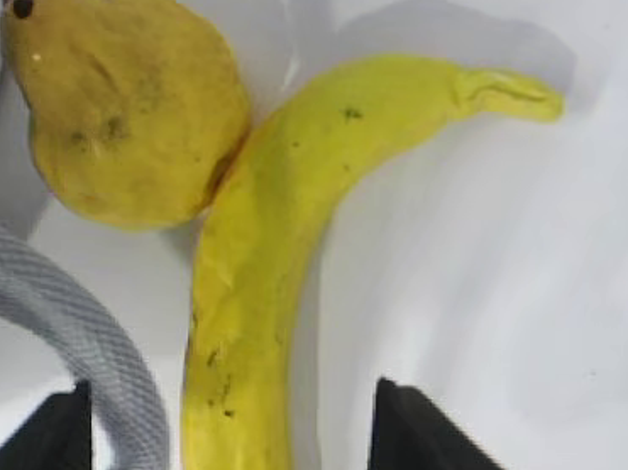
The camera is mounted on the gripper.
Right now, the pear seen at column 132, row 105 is 132 millimeters from the gripper tips.
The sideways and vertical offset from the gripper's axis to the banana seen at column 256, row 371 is 11 millimeters right and 53 millimeters down.
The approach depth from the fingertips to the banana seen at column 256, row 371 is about 107 millimeters.
